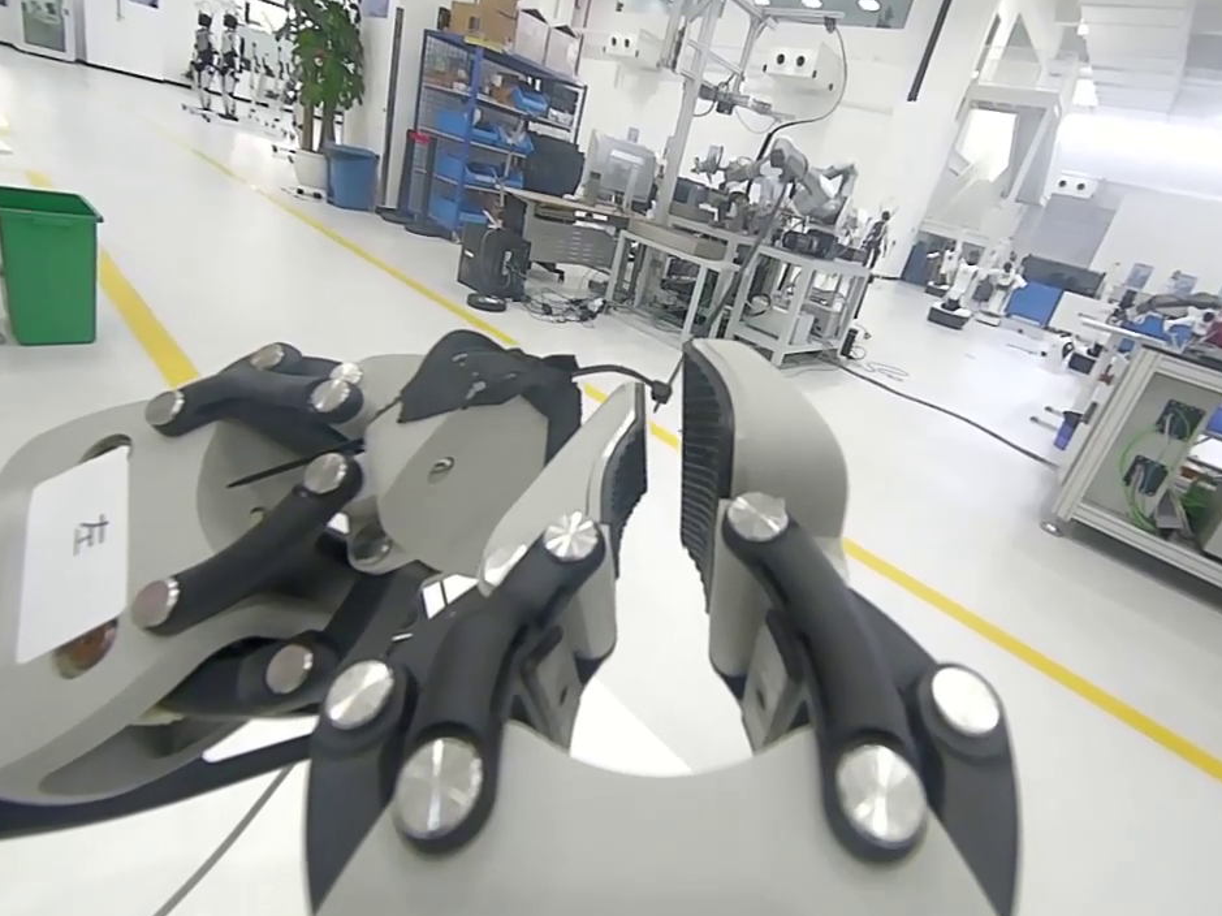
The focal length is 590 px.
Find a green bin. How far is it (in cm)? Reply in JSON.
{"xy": [44, 264], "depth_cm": 183.3}
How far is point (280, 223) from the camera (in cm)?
395.4
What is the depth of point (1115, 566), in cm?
252.4
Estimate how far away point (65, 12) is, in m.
5.632
